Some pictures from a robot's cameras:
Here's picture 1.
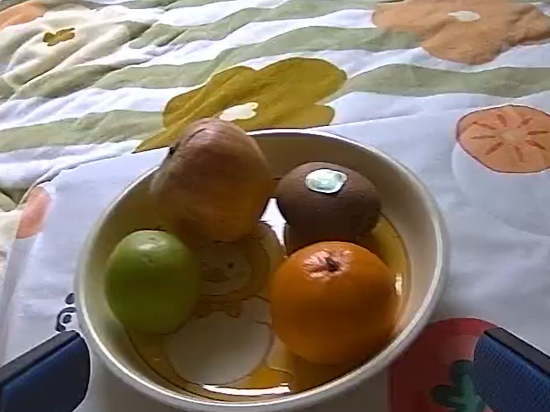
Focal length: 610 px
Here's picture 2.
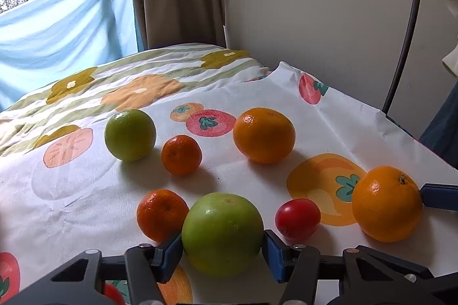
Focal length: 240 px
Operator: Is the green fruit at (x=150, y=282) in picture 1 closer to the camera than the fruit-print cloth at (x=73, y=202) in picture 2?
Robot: Nope.
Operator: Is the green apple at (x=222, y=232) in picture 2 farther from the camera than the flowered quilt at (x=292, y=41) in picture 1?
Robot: Nope.
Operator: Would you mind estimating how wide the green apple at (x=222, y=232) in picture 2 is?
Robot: About 1.8 in.
